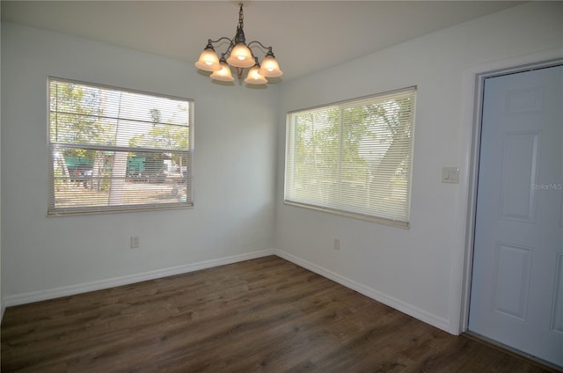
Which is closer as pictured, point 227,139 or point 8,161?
point 8,161

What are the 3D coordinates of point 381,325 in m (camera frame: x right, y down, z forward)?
(0.87, 1.21, 2.45)

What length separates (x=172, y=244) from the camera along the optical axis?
342 cm

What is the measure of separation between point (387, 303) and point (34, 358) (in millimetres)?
2889

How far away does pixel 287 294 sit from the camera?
9.94 ft

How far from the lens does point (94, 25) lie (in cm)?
249

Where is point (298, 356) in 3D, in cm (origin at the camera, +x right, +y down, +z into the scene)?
(12, 123, 204)

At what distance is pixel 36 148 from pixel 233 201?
2118 mm

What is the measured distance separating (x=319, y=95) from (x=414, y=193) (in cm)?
169

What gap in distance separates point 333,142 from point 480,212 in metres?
1.68

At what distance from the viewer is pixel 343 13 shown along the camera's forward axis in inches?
86.0

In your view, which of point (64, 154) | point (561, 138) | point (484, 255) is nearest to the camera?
point (561, 138)

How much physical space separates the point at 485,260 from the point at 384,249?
83 centimetres

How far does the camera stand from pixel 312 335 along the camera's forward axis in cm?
230

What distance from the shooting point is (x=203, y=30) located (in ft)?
8.25

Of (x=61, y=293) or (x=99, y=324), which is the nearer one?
(x=99, y=324)

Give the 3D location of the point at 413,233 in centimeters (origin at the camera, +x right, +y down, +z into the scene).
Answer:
(123, 44, 262)

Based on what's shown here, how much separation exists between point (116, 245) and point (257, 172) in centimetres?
195

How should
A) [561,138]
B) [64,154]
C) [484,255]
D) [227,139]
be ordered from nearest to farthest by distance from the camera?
[561,138] → [484,255] → [64,154] → [227,139]

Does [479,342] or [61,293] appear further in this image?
[61,293]

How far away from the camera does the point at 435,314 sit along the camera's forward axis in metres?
2.46

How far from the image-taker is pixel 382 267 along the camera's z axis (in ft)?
9.46

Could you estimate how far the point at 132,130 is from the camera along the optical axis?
122 inches
